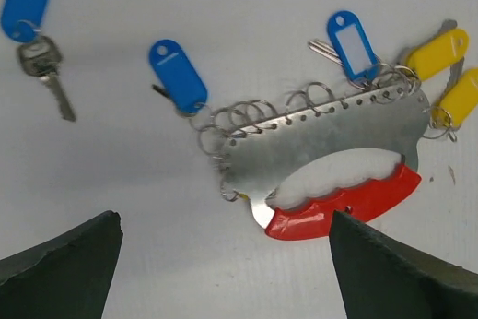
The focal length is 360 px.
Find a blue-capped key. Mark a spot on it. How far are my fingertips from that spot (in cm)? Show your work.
Where the fingertips would meet: at (226, 218), depth ~ 14.9 cm
Blue-capped key: at (347, 36), depth ~ 23.6 cm
Ahead = object depth - fingertip depth = 23.6 - 14.9 = 8.7 cm
Right of the fingertips ~ 8.0 cm
Down from the fingertips ~ -10.9 cm
Total distance = sqrt(ahead**2 + right**2 + down**2) = sqrt(8.7**2 + 8.0**2 + (-10.9)**2) = 16.1 cm
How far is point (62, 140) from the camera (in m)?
0.225
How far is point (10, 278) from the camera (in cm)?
7.7
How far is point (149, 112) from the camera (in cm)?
22.9
